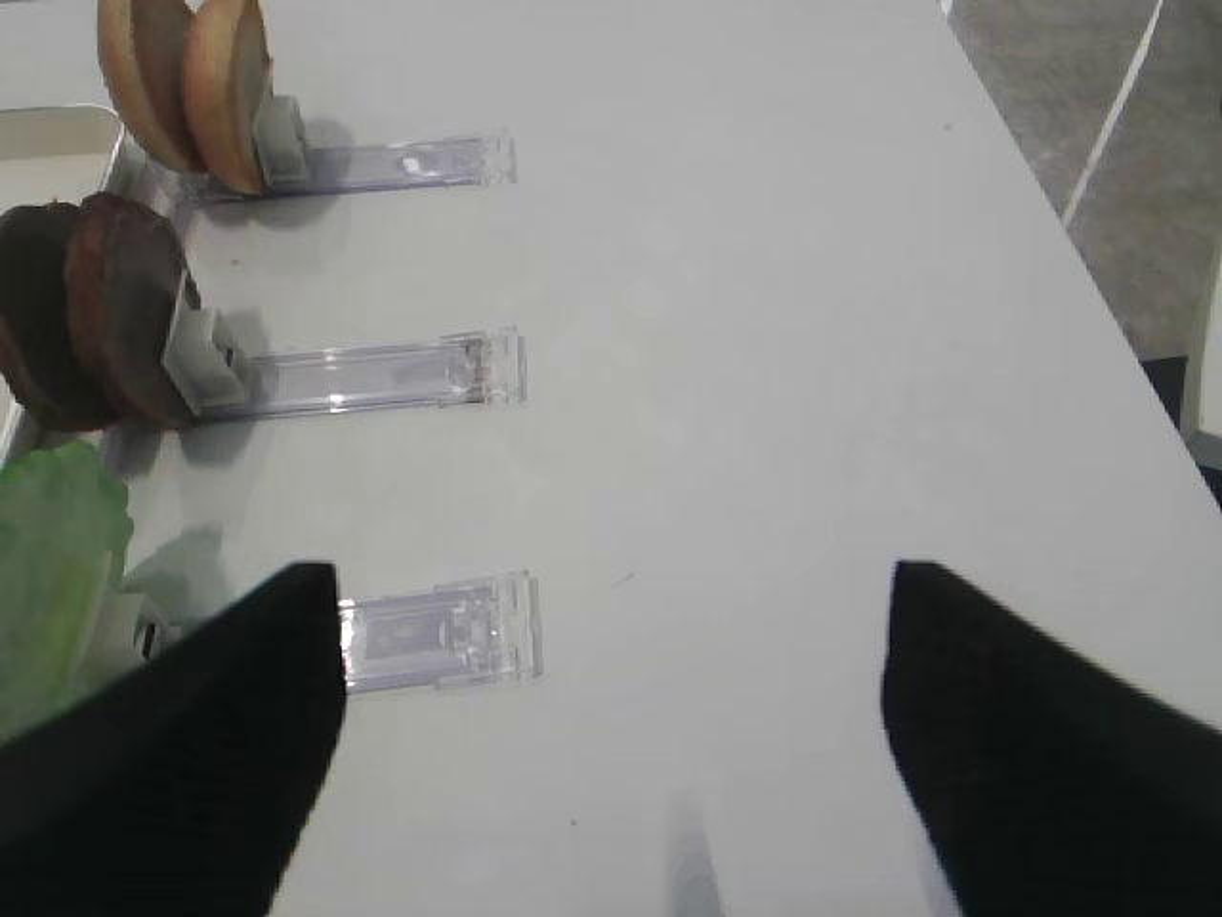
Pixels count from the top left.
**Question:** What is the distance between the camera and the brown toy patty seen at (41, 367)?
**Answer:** Roughly 0.341 metres.

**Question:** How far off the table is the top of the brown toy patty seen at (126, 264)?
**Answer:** Its top is 0.095 metres up.

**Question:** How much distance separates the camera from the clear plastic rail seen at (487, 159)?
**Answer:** 0.506 metres.

